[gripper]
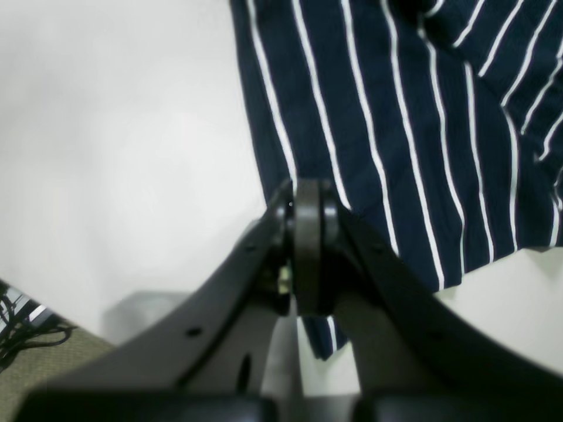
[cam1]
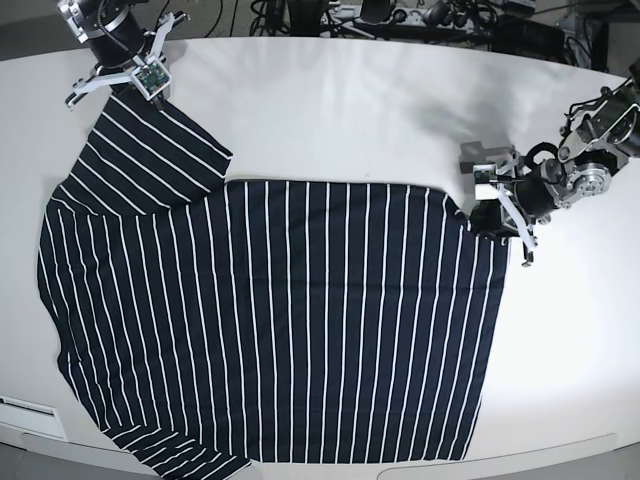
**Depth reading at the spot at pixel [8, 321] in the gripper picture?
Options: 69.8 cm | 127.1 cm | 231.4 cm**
69.8 cm

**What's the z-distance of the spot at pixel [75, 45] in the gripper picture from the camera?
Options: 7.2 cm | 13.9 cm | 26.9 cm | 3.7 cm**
13.9 cm

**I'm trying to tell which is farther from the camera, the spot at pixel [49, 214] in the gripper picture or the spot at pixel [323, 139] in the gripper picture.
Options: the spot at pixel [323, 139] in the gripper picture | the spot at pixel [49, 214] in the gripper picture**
the spot at pixel [323, 139] in the gripper picture

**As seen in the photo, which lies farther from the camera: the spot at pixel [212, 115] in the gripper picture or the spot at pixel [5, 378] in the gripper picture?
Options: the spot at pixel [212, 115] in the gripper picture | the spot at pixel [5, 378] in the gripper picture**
the spot at pixel [5, 378] in the gripper picture

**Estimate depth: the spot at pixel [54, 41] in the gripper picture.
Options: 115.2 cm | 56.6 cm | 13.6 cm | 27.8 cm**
13.6 cm

